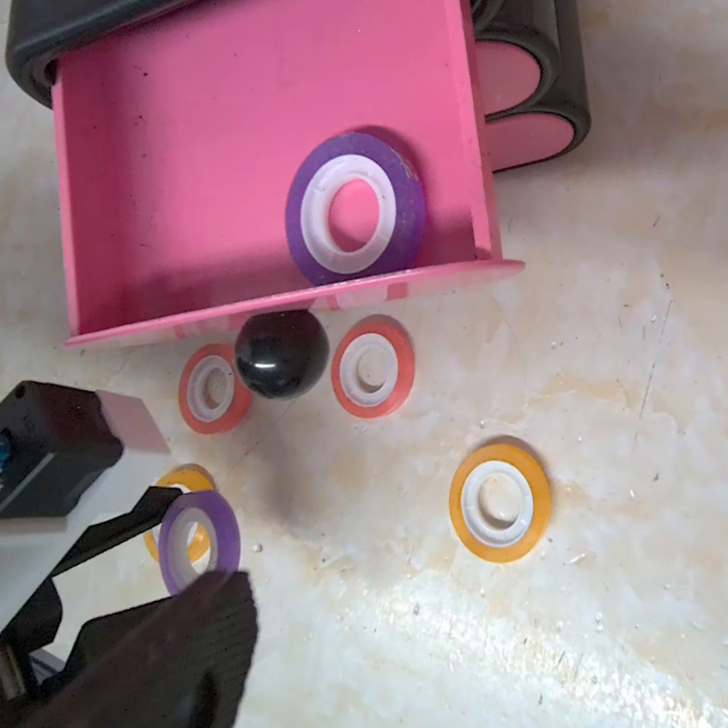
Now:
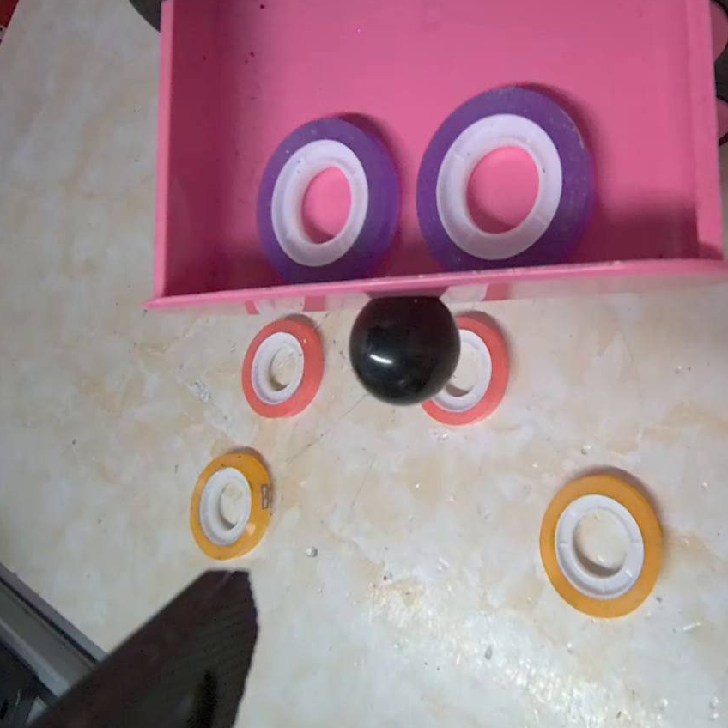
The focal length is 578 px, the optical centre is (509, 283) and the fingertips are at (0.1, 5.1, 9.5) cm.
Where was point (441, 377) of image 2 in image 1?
[314, 373]
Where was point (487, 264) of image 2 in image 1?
[343, 278]
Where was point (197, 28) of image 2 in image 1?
[85, 104]
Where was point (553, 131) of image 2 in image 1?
[385, 165]
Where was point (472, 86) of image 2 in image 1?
[324, 131]
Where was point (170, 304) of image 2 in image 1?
[83, 340]
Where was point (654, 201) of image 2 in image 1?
[465, 215]
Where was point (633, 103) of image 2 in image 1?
[443, 139]
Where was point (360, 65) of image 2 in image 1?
[233, 120]
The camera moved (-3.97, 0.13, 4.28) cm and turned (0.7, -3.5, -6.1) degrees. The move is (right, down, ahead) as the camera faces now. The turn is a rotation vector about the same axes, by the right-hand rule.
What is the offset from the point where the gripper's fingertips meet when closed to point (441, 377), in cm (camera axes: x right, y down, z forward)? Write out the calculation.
In image 1: (314, 373)
Lens distortion: small
Corrected for the turn = (314, 373) rotated by (-0.7, 3.5, 6.1) degrees = (344, 359)
Shift in x = 344 - 441 = -97 px
Pixels from centre = 344 - 509 = -165 px
Depth = (focal length * move right - pixels from centre * move ahead) / shift = (578 * (-3.97) - (-165) * 4.28) / (-97) = (-2294.66 - (-706.2)) / (-97) = -1588.46 / (-97) = 16.4 cm
Right of the camera ≈ -1.9 cm
Down from the camera ≈ 2.5 cm
From the fingertips = (right, down, depth) - fingertips = (-1.9, 2.5, 16.4) - (0.1, 5.1, 9.5) = (-2.0, -2.6, 6.9) cm
Between the fingers? no
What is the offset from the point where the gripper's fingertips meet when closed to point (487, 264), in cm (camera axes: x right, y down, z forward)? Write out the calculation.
In image 1: (343, 278)
Lens distortion: small
Corrected for the turn = (343, 278) rotated by (-0.7, 3.5, 6.1) degrees = (382, 270)
Shift in x = 382 - 487 = -105 px
Pixels from centre = 382 - 509 = -127 px
Depth = (focal length * move right - pixels from centre * move ahead) / shift = (578 * (-3.97) - (-127) * 4.28) / (-105) = (-2294.66 - (-543.56)) / (-105) = -1751.1 / (-105) = 16.7 cm
Right of the camera = (x - centre x) * depth / focal length = (487 - 509) * 16.7 / 578 = -0.6 cm
Down from the camera = (y - centre y) * depth / focal length = (264 - 283) * 16.7 / 578 = -0.5 cm
From the fingertips = (right, down, depth) - fingertips = (-0.6, -0.5, 16.7) - (0.1, 5.1, 9.5) = (-0.7, -5.6, 7.2) cm
Between the fingers? no
